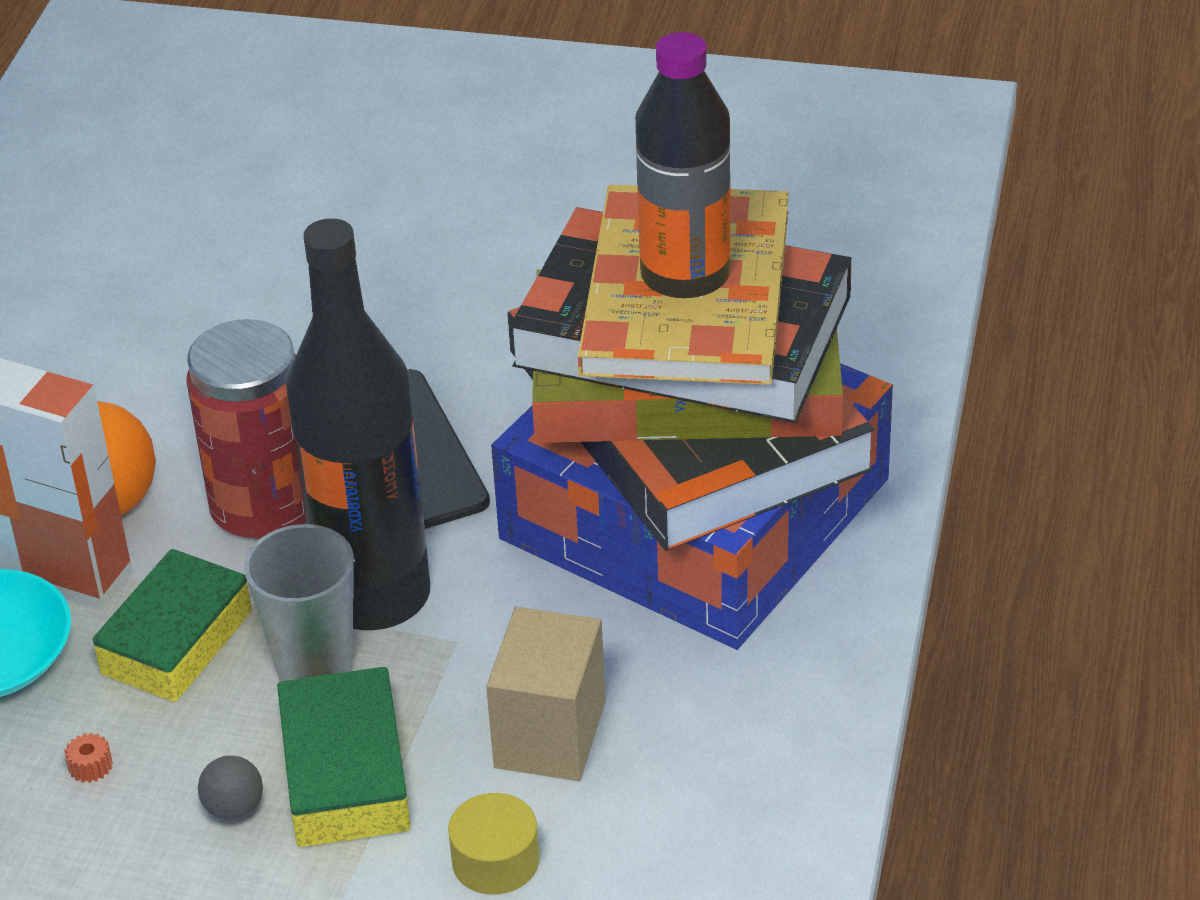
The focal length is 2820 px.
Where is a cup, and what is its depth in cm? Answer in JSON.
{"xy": [304, 599], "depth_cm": 174.0}
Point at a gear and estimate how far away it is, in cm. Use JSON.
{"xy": [88, 757], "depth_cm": 176.1}
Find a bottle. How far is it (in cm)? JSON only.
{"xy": [358, 436], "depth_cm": 174.1}
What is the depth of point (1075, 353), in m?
2.969
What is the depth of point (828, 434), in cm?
179.6
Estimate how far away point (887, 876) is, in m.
2.465
